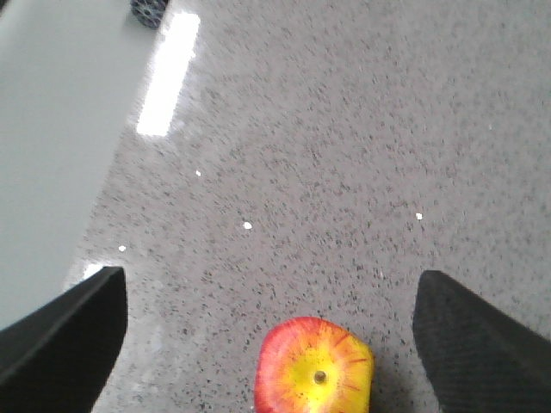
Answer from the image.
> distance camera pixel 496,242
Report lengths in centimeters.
32.2 cm.
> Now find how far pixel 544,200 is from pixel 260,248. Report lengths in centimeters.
22.8 cm.
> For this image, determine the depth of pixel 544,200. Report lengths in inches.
13.3 in.
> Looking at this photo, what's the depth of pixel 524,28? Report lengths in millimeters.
440 mm.
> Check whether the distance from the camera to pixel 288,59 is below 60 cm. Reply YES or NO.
YES.
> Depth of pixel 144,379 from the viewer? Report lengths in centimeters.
28.1 cm.
